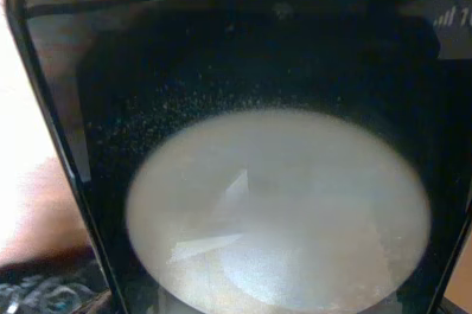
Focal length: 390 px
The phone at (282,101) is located 5.7 centimetres from the end effector's fingertips.
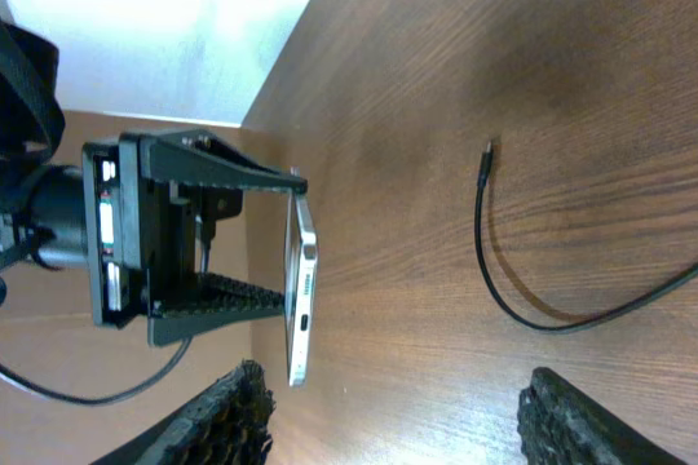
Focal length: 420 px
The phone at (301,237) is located 9.1 centimetres from the end effector's fingertips.
